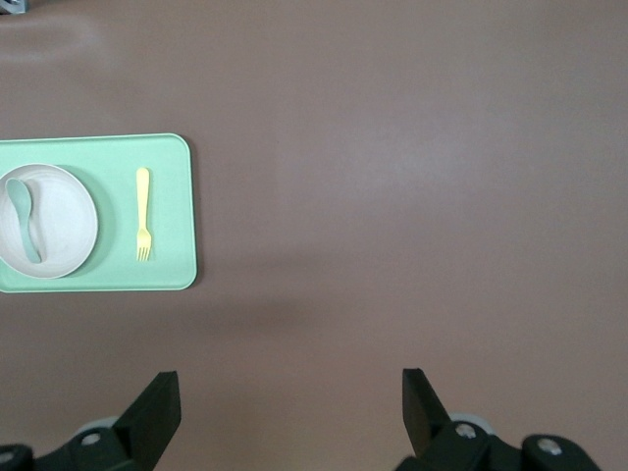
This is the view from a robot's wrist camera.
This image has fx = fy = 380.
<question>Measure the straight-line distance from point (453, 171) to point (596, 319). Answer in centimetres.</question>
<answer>34.3cm.</answer>
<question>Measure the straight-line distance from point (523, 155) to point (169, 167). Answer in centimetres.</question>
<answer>58.2cm.</answer>
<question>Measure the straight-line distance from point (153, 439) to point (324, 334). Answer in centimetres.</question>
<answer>54.5cm.</answer>
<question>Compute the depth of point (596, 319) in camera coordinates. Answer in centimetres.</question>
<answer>62.4cm.</answer>
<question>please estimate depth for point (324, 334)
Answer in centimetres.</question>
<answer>65.5cm.</answer>
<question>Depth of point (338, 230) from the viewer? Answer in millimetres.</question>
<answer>635mm.</answer>
